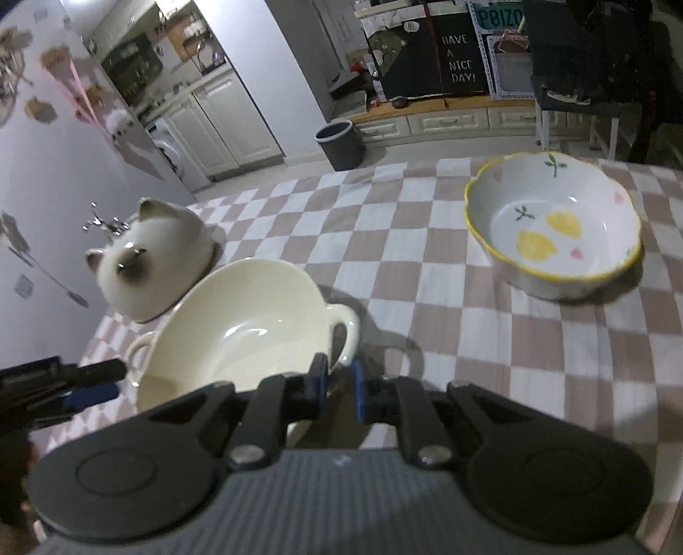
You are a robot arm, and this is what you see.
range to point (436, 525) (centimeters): 3.8
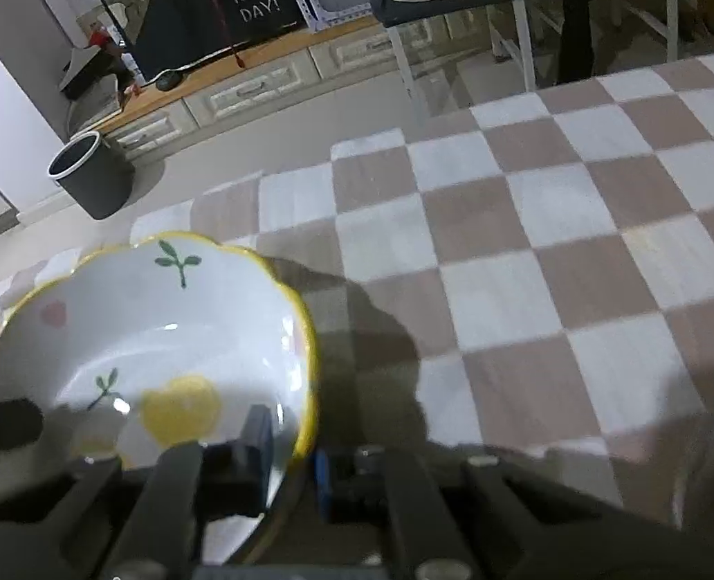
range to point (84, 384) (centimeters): 19.3
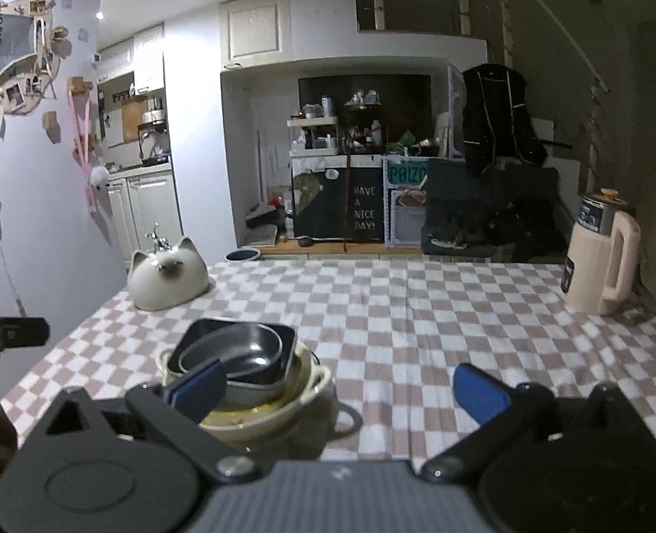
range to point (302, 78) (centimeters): 230.4
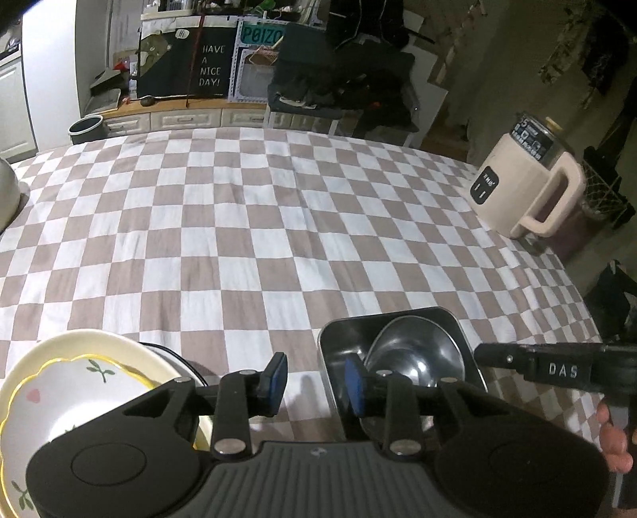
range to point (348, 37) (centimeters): 126.5
